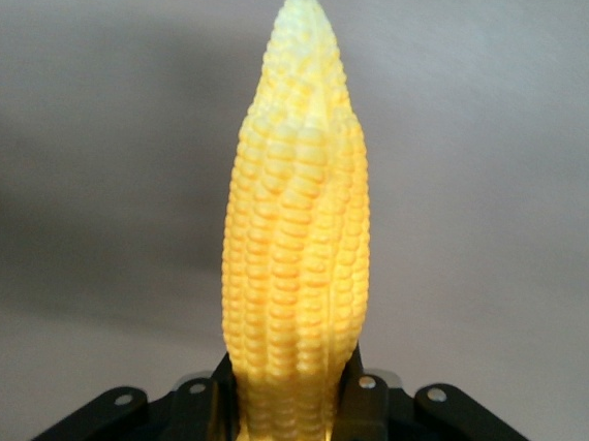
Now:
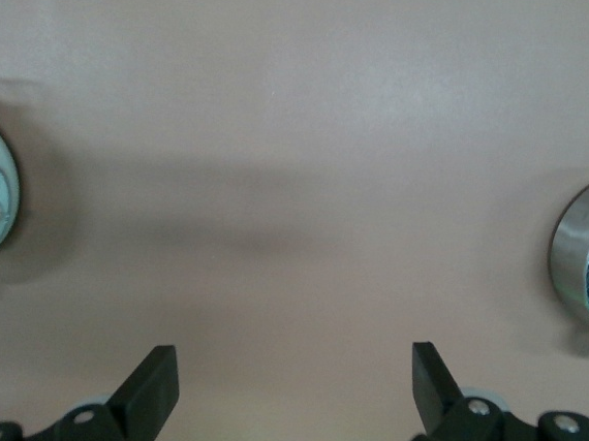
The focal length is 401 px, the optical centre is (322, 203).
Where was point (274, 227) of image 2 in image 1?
hidden
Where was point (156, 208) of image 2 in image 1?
[139, 259]
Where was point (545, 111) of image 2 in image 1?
out of view
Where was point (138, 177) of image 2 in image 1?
[112, 211]
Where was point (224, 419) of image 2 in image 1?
out of view
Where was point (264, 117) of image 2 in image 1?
hidden
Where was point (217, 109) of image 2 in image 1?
hidden
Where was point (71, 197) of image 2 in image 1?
[2, 227]
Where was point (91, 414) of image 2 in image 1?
on the gripper
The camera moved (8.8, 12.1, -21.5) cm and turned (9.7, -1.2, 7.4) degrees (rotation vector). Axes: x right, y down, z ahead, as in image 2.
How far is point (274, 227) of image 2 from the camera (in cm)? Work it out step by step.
In image 1: hidden, so can't triangulate
Depth by eye ≈ 55.6 cm
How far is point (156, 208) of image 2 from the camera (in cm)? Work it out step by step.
In image 1: (139, 259)
Lens distortion: small
With the camera's turn undone = (139, 259) rotated by (-9.7, 1.2, -7.4) degrees = (155, 353)
Shift in y = 353 − 208 = 145 px
Pixels from centre = 353 − 203 = 150 px
Depth = (focal length × move down − pixels from centre × move ahead) ÷ shift = (401 × 12.1 − 150 × (-21.5)) ÷ 145 = (4852.1 − (-3225)) ÷ 145 = 8077.1 ÷ 145 = 55.7 cm
